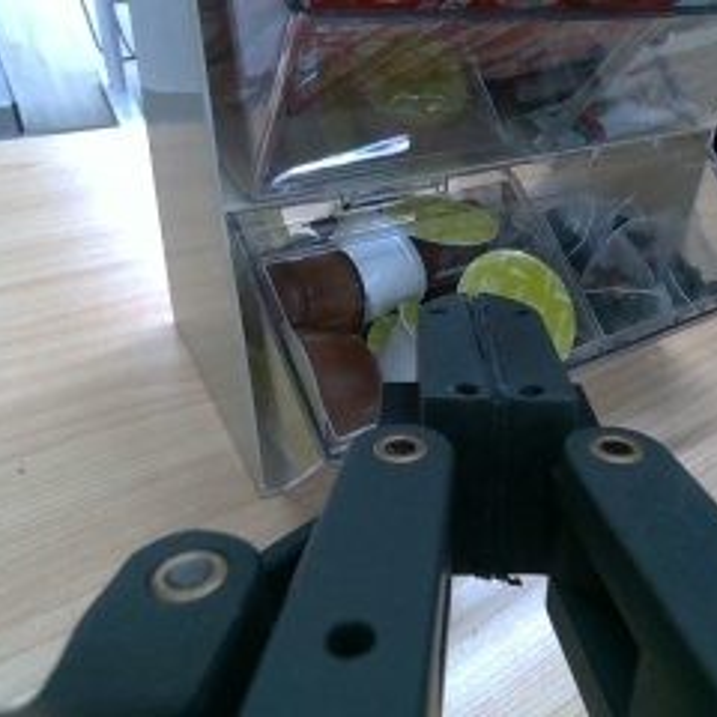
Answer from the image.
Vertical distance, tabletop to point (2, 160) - 0 cm.
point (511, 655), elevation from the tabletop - 0 cm.
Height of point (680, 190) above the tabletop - 10 cm.
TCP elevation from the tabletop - 18 cm.
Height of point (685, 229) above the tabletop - 8 cm.
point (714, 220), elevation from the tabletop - 9 cm.
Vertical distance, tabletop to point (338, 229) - 10 cm.
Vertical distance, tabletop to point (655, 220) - 8 cm.
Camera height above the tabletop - 25 cm.
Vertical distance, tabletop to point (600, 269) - 8 cm.
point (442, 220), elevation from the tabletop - 10 cm.
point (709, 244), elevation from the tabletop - 8 cm.
